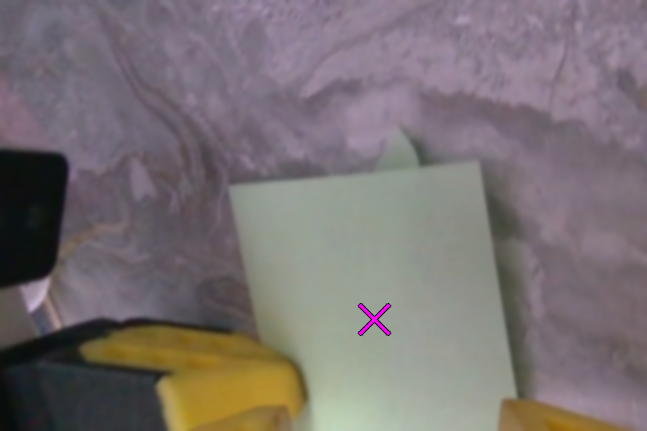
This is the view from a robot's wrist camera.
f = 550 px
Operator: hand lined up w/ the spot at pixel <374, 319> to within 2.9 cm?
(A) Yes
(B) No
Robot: A
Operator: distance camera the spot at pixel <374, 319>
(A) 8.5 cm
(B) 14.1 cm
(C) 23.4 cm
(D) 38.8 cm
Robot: B
